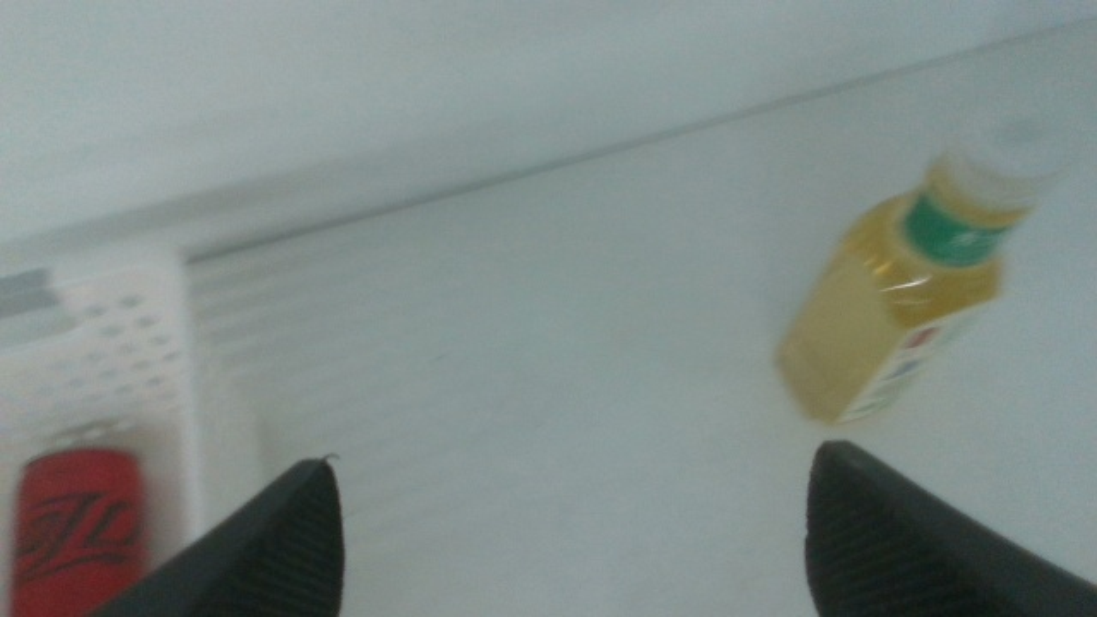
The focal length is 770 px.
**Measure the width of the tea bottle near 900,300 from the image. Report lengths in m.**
0.063 metres

